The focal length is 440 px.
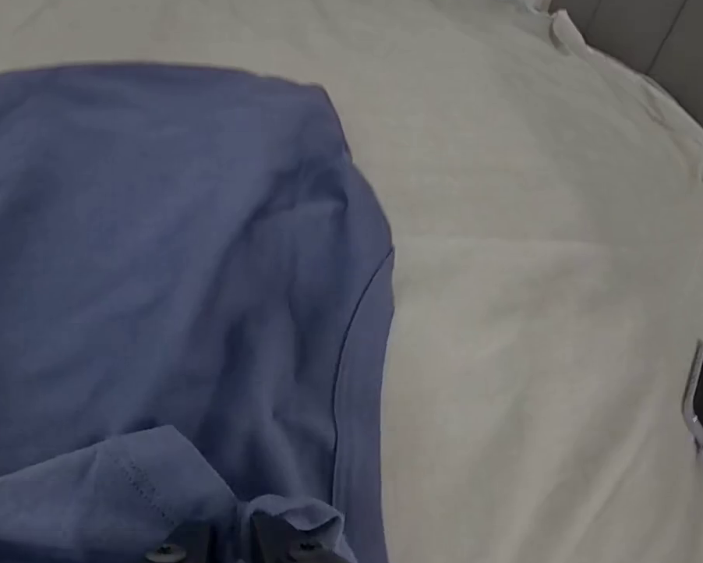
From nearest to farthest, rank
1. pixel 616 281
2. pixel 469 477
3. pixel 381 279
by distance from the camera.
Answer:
pixel 469 477
pixel 381 279
pixel 616 281

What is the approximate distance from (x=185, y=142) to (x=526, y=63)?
1.285ft

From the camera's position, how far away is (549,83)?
1.310 ft

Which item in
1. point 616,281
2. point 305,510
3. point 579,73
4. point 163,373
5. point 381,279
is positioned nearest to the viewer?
point 305,510

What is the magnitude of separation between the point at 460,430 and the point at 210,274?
0.358 ft

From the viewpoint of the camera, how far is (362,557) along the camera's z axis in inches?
4.58

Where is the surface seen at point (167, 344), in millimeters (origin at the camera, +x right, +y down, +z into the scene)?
(-60, 20, 134)

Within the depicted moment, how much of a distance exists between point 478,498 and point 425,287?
0.292 ft

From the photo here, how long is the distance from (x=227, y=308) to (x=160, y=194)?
6.1 centimetres

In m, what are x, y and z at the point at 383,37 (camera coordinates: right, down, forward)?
(0.038, -0.216, 0.365)

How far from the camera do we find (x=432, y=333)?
180 mm

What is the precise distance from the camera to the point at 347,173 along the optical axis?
0.198 m

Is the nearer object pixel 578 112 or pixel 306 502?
pixel 306 502

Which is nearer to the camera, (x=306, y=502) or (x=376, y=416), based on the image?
(x=306, y=502)

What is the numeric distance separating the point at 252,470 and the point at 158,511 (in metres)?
0.030

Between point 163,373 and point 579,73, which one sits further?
point 579,73

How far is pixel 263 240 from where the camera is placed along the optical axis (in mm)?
168

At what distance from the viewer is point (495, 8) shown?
23.72 inches

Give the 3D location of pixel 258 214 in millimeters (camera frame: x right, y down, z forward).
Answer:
(-36, -27, 173)

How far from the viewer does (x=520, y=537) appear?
142 mm

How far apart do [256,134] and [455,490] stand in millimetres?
171

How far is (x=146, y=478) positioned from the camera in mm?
107

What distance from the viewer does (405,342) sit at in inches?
6.87
